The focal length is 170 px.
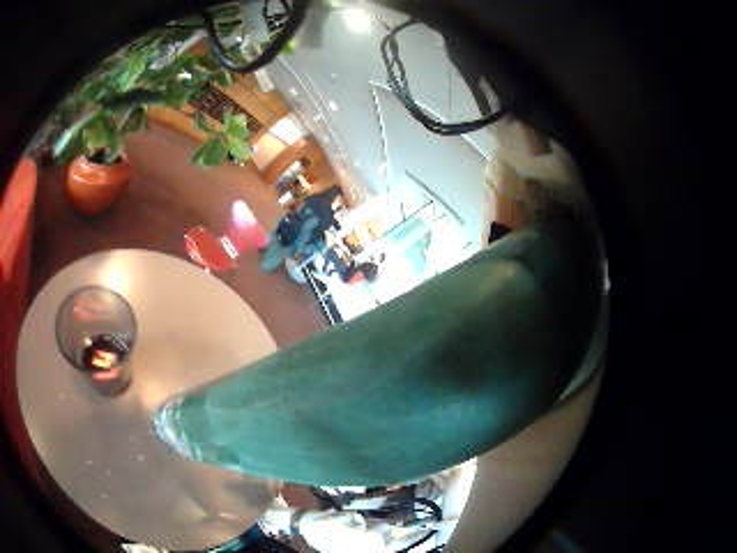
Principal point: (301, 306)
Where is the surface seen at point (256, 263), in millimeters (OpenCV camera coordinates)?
(-667, -650, 2540)

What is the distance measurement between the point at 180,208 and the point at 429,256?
4619 mm

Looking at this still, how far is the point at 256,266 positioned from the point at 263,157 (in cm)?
563.3

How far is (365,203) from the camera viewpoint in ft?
14.61

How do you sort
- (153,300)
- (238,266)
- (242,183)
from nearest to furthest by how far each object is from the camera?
(153,300)
(238,266)
(242,183)

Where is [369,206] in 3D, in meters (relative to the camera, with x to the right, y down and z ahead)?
(1.922, -2.797, 4.191)

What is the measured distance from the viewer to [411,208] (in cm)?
319.1

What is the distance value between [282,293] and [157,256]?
2.14 m

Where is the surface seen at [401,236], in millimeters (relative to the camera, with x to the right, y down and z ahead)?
(2184, -1519, 3235)

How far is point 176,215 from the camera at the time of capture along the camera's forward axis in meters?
1.56

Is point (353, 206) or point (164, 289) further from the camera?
point (353, 206)

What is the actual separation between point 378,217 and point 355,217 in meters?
0.64

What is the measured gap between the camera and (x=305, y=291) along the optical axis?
10.983 feet

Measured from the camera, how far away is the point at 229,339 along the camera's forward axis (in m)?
0.57

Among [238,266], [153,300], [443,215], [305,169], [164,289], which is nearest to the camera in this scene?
[153,300]

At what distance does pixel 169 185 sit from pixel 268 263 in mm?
1862

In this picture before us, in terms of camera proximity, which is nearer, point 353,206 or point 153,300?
point 153,300

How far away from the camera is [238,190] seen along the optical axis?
338.3cm

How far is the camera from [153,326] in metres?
0.38

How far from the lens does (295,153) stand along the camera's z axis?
4.87 meters

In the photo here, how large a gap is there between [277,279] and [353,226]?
3.05m

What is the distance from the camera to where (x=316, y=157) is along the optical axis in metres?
4.86

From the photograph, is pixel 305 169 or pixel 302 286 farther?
pixel 305 169
